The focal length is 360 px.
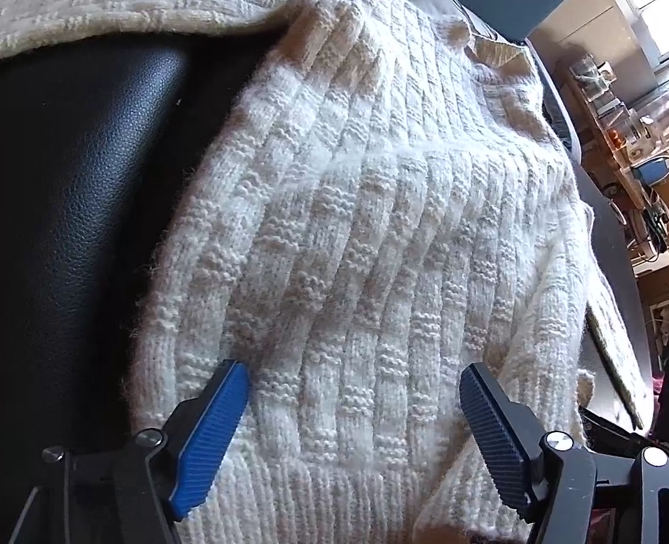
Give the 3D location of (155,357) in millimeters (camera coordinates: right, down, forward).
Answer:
(-56, 27, 102)

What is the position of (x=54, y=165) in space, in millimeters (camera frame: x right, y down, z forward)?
(-118, -44, 114)

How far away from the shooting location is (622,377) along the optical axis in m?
0.312

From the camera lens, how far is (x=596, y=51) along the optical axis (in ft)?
3.266

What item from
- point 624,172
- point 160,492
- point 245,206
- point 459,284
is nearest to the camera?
point 160,492

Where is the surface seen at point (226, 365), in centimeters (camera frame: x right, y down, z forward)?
(-3.4, 2.9, 10.6)

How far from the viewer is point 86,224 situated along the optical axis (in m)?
0.117

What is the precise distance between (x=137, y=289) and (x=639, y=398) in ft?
1.823

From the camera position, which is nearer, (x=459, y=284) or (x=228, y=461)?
(x=228, y=461)

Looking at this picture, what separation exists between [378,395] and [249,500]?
0.062 m

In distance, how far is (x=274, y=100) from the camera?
152mm

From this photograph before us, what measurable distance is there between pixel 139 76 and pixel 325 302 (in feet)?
0.471

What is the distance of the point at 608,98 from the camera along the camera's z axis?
3.206 feet

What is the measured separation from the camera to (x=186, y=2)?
15.2cm

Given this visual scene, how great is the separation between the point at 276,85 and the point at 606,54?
1.655 meters

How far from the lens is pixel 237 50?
0.176m

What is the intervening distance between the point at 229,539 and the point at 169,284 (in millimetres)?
85

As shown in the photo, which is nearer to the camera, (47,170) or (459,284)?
(47,170)

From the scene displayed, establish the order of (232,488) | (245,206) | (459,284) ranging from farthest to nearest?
(459,284) → (245,206) → (232,488)

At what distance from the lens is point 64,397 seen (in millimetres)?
95

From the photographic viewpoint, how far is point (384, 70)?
20.0 cm

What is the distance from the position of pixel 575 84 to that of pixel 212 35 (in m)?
1.430

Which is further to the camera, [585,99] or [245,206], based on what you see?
[585,99]
